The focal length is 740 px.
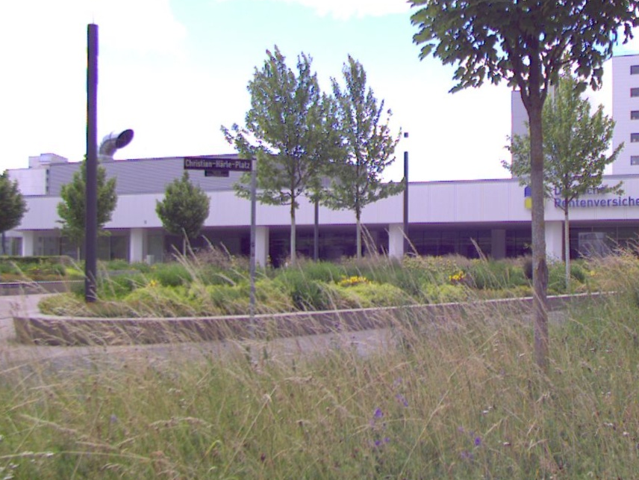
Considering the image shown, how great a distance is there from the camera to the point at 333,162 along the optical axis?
24446 mm

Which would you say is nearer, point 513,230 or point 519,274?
point 519,274

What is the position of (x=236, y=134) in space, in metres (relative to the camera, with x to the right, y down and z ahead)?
(-2.22, -2.78, 20.70)

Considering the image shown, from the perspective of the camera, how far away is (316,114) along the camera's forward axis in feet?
68.4

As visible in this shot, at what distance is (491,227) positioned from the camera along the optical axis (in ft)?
173

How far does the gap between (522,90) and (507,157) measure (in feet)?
53.1

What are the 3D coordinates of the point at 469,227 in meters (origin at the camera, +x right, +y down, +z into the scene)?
(11.01, -0.89, 53.48)

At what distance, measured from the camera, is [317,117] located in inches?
908

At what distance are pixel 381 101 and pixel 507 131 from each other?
408 cm

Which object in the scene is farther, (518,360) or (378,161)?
(378,161)

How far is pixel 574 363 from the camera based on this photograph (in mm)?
6699

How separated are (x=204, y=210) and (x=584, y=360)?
37949 millimetres

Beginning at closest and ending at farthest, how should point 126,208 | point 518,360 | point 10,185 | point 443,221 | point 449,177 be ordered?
point 518,360
point 10,185
point 449,177
point 443,221
point 126,208

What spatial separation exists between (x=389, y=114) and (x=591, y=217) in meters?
24.1

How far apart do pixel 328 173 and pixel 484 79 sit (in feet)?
47.4

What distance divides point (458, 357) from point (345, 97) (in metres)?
16.7

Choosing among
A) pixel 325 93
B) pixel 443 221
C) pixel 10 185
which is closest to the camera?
pixel 325 93

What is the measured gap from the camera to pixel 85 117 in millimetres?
14193

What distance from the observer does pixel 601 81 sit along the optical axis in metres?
5.57

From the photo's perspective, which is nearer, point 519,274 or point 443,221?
point 519,274

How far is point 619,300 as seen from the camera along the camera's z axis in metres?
8.75

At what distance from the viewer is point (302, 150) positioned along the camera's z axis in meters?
20.1

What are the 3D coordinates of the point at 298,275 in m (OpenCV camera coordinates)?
(-0.39, 0.68, 14.93)
